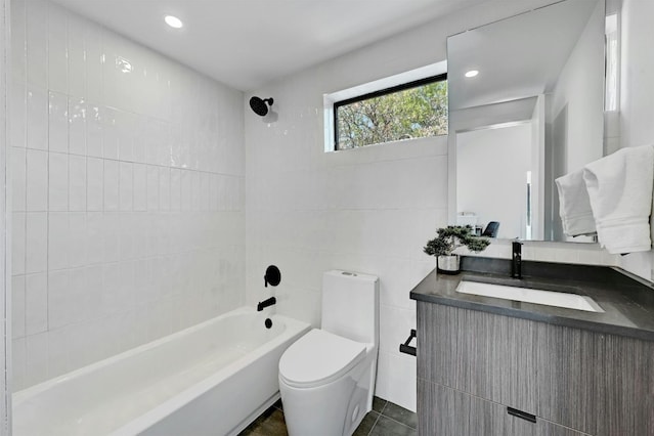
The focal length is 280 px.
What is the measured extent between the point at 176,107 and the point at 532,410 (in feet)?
8.67

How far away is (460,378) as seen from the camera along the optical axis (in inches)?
41.8

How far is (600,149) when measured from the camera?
1.28m

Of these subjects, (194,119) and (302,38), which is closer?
(302,38)

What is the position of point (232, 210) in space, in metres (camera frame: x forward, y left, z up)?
(2.59, 0.87, 0.07)

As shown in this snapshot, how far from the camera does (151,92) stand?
1987 mm

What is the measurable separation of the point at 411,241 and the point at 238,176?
5.54ft

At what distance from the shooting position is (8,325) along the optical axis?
59 centimetres

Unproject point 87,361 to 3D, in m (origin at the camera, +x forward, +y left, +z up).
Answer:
(1.69, 1.43, -0.86)

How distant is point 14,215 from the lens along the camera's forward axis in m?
1.41

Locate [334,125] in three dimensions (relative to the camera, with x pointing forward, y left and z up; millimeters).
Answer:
(2282, -58, 750)

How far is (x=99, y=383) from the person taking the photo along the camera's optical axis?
1.67 m

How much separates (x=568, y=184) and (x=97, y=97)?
256cm

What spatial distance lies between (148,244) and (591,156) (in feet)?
8.52

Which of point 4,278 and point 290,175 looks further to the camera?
point 290,175

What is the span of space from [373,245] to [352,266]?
23 centimetres

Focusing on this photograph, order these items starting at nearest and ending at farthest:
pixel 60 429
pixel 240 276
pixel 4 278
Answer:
1. pixel 4 278
2. pixel 60 429
3. pixel 240 276

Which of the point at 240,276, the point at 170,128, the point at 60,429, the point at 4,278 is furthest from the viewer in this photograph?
the point at 240,276

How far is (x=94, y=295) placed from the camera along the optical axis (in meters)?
1.71

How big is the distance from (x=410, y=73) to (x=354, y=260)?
52.4 inches

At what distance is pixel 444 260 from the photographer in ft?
4.96

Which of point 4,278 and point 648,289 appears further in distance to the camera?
point 648,289

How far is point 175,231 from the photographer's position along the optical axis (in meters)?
2.14
